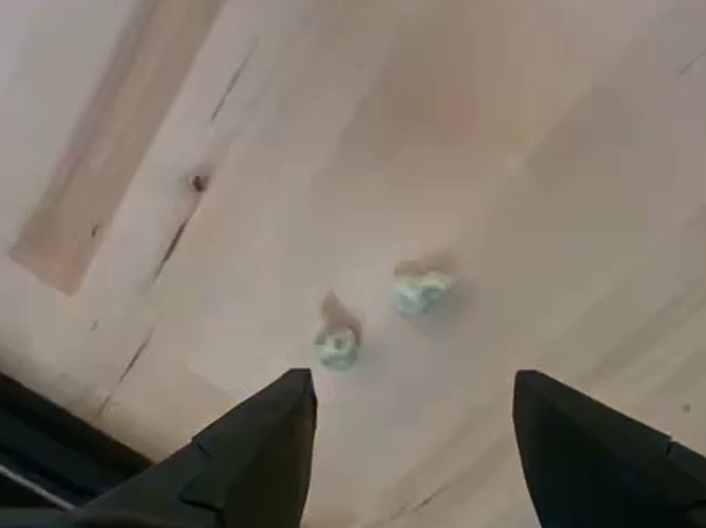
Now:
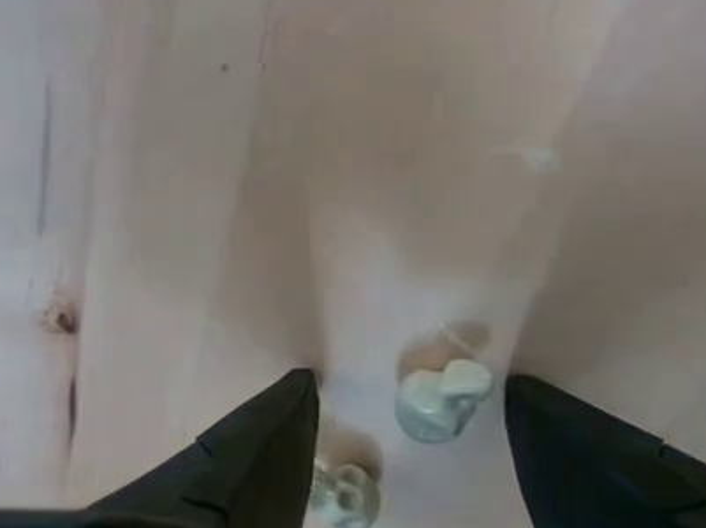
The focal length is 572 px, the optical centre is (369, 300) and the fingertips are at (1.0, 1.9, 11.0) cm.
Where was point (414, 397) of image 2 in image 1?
[402, 286]
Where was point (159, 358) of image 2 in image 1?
[249, 223]
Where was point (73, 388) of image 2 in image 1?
[183, 226]
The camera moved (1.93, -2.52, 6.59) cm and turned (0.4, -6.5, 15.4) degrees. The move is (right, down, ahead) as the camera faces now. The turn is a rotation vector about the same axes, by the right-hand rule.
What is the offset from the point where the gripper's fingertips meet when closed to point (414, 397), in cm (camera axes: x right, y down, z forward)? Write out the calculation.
Match in image 1: (402, 286)
Lens distortion: small
Without the rotation = (402, 286) rotated by (-0.4, 6.5, -15.4) degrees = (463, 273)
Shift in y = 273 - 397 = -124 px
Pixels from centre = 273 - 300 = -27 px
Depth = (focal length * move down - pixels from centre * move ahead) / shift = (572 * (-2.52) - (-27) * 6.59) / (-124) = (-1441.44 - (-177.93)) / (-124) = -1263.51 / (-124) = 10.2 cm
Right of the camera = (x - centre x) * depth / focal length = (414 - 369) * 10.2 / 572 = 0.8 cm
Down from the camera = (y - centre y) * depth / focal length = (397 - 300) * 10.2 / 572 = 1.7 cm
Offset = (right, down, depth) - fingertips = (0.8, 1.7, 10.2) - (1.0, 1.9, 11.0) = (-0.2, -0.2, -0.8) cm
If I closed now, would that point be between the fingertips? yes
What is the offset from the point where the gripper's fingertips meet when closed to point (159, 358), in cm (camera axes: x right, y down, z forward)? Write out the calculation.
Match in image 1: (249, 223)
Lens distortion: small
Without the rotation = (249, 223) rotated by (-0.4, 6.5, -15.4) degrees = (300, 254)
Shift in x = 300 - 159 = 141 px
Pixels from centre = 300 - 369 = -69 px
Depth = (focal length * move right - pixels from centre * move ahead) / shift = (572 * 1.93 - (-69) * 6.59) / 141 = (1103.96 - (-454.71)) / 141 = 1558.67 / 141 = 11.1 cm
Right of the camera = (x - centre x) * depth / focal length = (159 - 369) * 11.1 / 572 = -4.1 cm
Down from the camera = (y - centre y) * depth / focal length = (358 - 300) * 11.1 / 572 = 1.1 cm
Offset = (right, down, depth) - fingertips = (-4.1, 1.1, 11.1) - (1.0, 1.9, 11.0) = (-5.1, -0.8, 0.1) cm
If I closed now, would that point be between the fingertips? no
